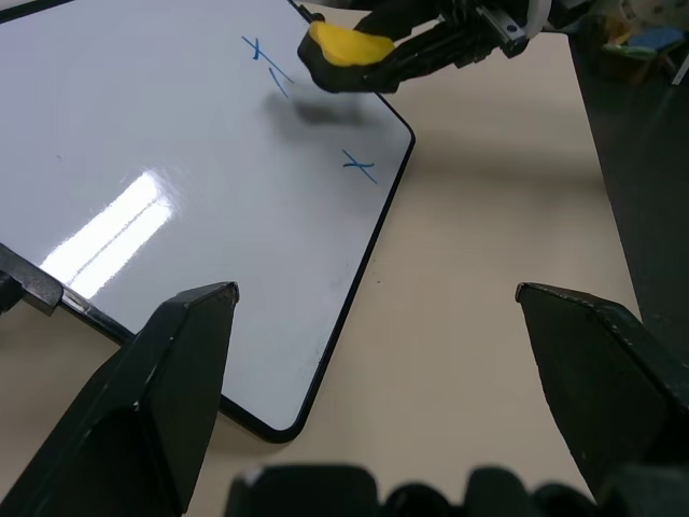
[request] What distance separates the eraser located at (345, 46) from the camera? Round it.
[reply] Somewhere near 24 cm.
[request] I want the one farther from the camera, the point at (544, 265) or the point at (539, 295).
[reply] The point at (544, 265), by depth.
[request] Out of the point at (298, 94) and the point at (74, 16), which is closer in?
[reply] I'd say the point at (74, 16).
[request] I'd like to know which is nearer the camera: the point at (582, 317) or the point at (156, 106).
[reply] It's the point at (582, 317).
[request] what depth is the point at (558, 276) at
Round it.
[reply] Roughly 26 cm from the viewpoint.
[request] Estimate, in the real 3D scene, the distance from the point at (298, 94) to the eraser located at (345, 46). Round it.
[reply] Best guess: 5 cm.
